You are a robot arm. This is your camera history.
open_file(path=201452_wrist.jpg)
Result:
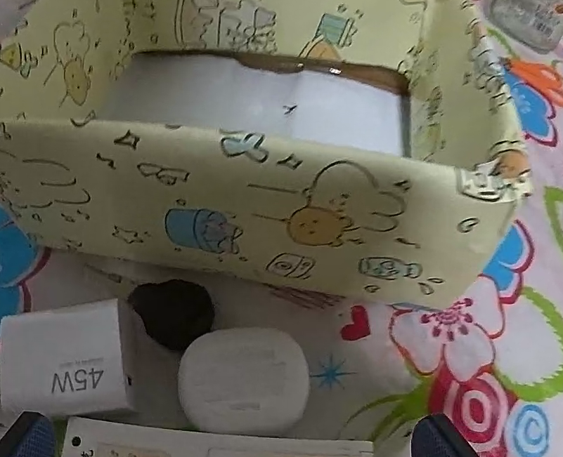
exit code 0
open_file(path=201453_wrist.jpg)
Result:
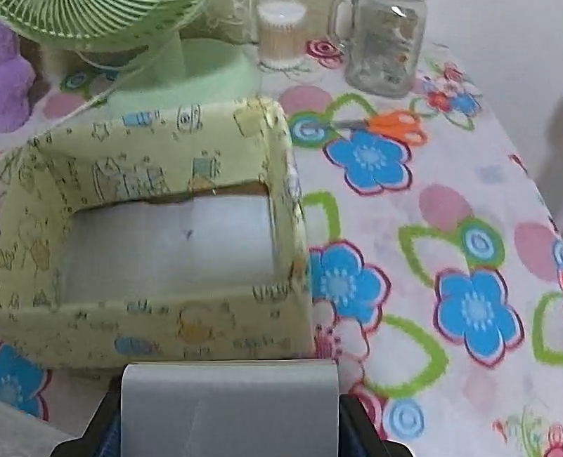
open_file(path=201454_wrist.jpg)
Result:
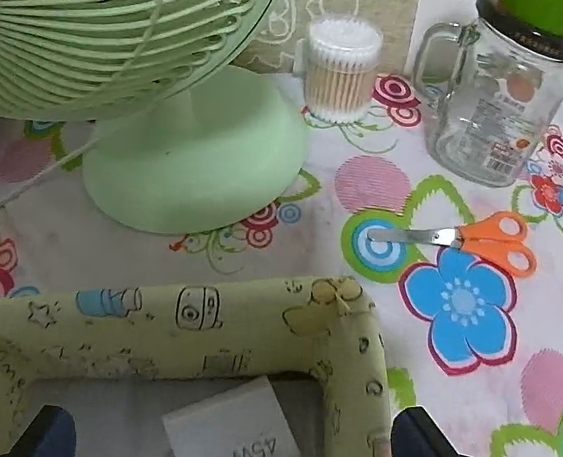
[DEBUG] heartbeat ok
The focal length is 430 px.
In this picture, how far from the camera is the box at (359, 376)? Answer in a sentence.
Relative to the camera, the box at (359, 376) sits at a depth of 15 cm.

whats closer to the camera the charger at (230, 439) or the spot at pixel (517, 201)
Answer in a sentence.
When the charger at (230, 439) and the spot at pixel (517, 201) are compared by distance to the camera, the closer is the charger at (230, 439).

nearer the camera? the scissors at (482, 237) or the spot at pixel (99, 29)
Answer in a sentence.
The nearer to the camera, of the scissors at (482, 237) and the spot at pixel (99, 29), is the spot at pixel (99, 29).

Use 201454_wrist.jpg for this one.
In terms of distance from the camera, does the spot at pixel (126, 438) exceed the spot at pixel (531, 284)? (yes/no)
no

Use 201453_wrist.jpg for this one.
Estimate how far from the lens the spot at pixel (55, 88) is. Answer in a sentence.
The distance between the lens and the spot at pixel (55, 88) is 50 cm.

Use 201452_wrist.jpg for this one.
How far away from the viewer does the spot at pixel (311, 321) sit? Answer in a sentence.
By my estimate, the spot at pixel (311, 321) is 19 cm from the camera.

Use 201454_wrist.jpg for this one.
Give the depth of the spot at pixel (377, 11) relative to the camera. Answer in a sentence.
Along the camera's viewing axis, the spot at pixel (377, 11) is 34 cm out.

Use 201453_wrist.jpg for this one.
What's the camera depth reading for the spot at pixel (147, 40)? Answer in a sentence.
The camera sees the spot at pixel (147, 40) at a depth of 34 cm.

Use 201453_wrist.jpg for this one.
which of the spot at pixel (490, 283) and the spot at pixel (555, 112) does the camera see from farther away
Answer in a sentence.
Seen from the camera, of the spot at pixel (490, 283) and the spot at pixel (555, 112) the further one is the spot at pixel (555, 112).

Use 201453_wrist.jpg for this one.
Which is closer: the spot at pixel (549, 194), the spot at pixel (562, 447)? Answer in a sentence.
Between the spot at pixel (562, 447) and the spot at pixel (549, 194), the nearer to the camera turns out to be the spot at pixel (562, 447).

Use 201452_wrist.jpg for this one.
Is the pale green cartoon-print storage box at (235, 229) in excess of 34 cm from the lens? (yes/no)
no

